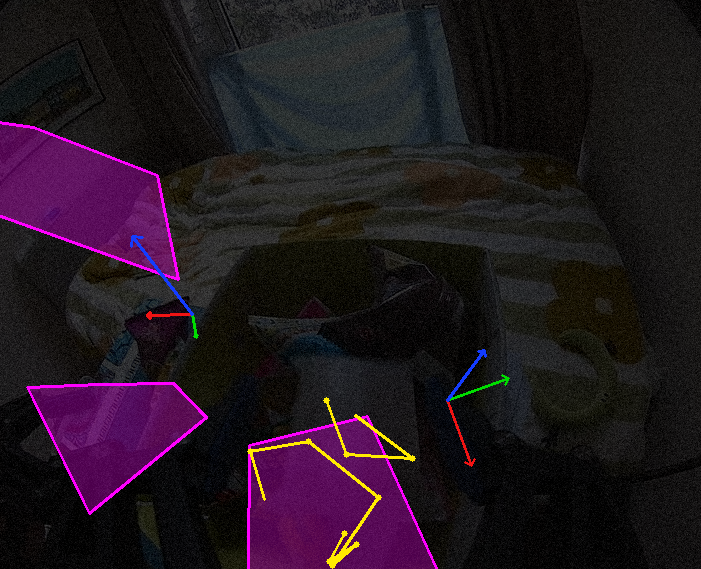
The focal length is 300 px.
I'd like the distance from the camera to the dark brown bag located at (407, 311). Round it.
8 inches or so.
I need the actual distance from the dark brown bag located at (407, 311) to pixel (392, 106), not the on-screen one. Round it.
Straight line: 51 inches.
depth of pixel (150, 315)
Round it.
Approximately 14 inches.
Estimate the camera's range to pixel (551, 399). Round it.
Roughly 15 inches.
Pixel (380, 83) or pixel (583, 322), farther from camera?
Pixel (380, 83) is farther.
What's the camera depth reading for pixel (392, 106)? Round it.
That's 46 inches.
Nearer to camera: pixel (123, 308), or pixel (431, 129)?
Pixel (123, 308) is the nearer one.
